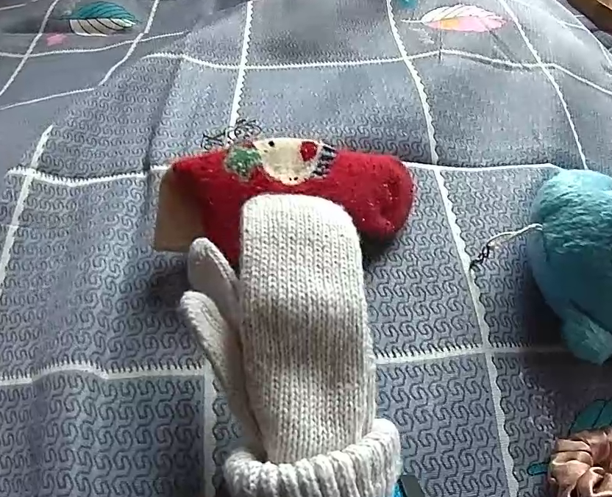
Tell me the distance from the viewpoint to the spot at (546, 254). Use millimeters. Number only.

162

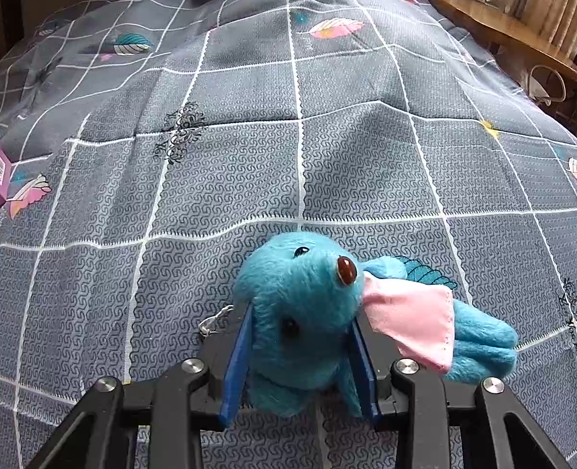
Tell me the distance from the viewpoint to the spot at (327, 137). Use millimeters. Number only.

222

